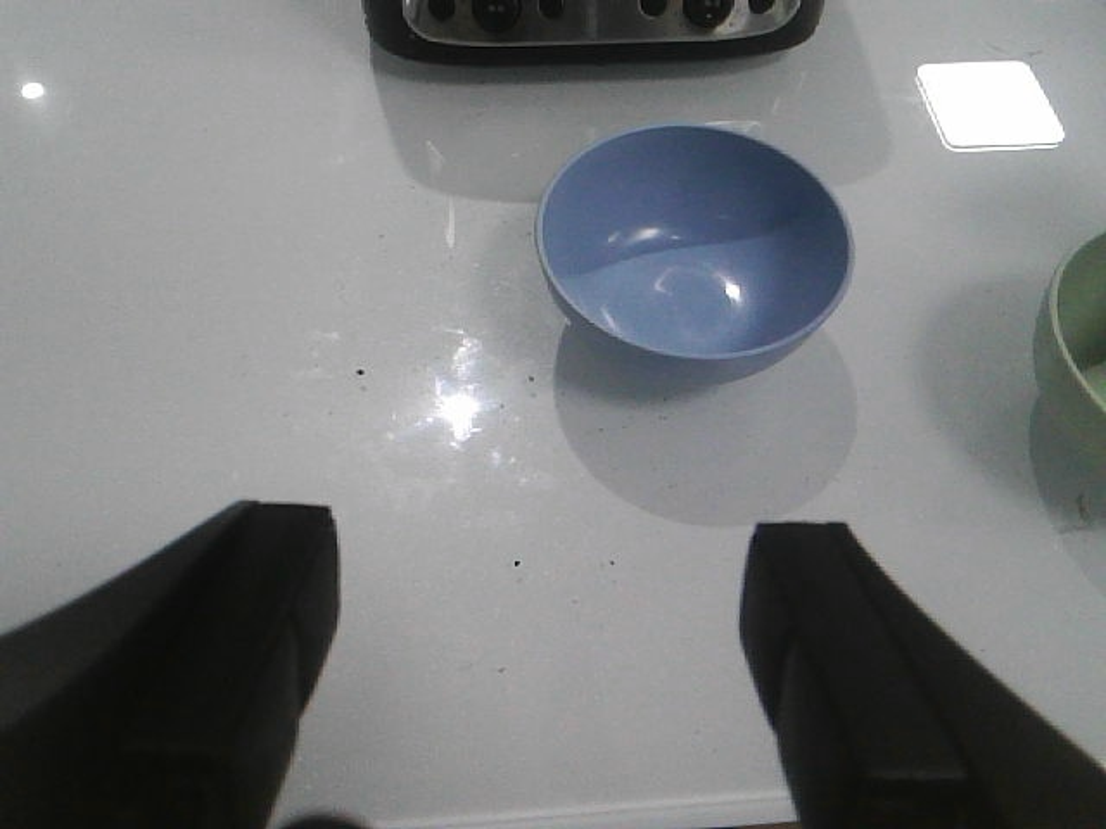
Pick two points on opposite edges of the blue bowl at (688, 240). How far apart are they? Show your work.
Physical span ≈ 13.5 cm
Edges: (539, 207), (848, 277)
Apparent span = √((848 − 539)² + (277 − 207)²) = 317 px
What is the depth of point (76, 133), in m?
0.476
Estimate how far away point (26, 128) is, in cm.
47.8
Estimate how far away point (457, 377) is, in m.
0.389
